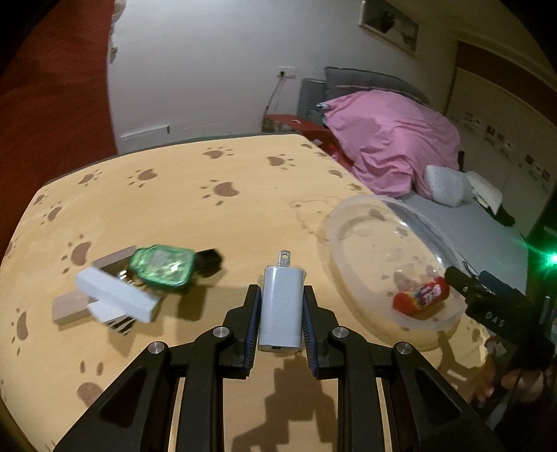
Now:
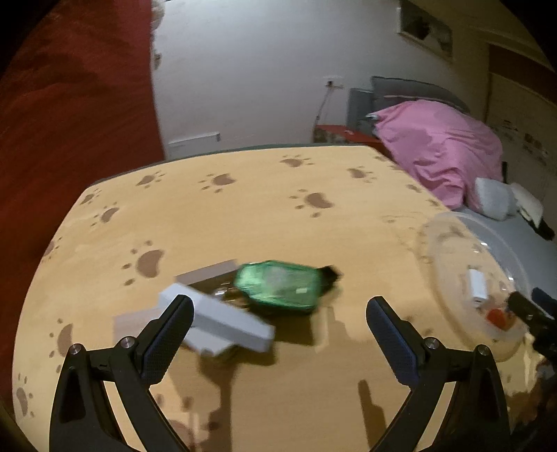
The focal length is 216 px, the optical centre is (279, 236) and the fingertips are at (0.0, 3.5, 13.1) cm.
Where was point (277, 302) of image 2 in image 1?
[156, 279]
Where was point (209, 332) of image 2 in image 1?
[108, 305]
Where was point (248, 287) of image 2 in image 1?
[137, 267]
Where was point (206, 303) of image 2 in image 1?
[106, 281]
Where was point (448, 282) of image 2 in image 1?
[354, 265]
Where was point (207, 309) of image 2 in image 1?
[106, 286]
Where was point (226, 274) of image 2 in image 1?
[127, 258]
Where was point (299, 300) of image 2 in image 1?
[173, 277]
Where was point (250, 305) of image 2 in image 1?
[144, 283]
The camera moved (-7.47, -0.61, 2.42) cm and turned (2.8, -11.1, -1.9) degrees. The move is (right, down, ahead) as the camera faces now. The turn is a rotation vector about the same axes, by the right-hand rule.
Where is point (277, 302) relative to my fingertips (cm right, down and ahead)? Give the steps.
Same point in image 1: (156, 279)
Lens distortion: too large to triangulate
Estimated depth: about 15.6 cm
Right of the camera = (x - centre x) * depth / focal length = (277 - 279) * 15.6 / 216 = -0.1 cm
Down from the camera = (y - centre y) * depth / focal length = (302 - 236) * 15.6 / 216 = 4.8 cm
From the fingertips = (right, down, depth) - fingertips = (-0.1, 4.8, 15.6) - (0.0, 3.5, 13.1) = (-0.1, 1.3, 2.5) cm
Between the fingers? no
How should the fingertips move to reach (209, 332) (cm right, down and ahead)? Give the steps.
Same point in image 1: (108, 305)
Lens distortion: too large to triangulate
Estimated depth: about 14.3 cm
Right of the camera: about -5.2 cm
Down from the camera: about 7.2 cm
From the fingertips = (right, down, depth) - fingertips = (-5.2, 7.2, 14.3) - (0.0, 3.5, 13.1) = (-5.2, 3.7, 1.2) cm
Between the fingers? no
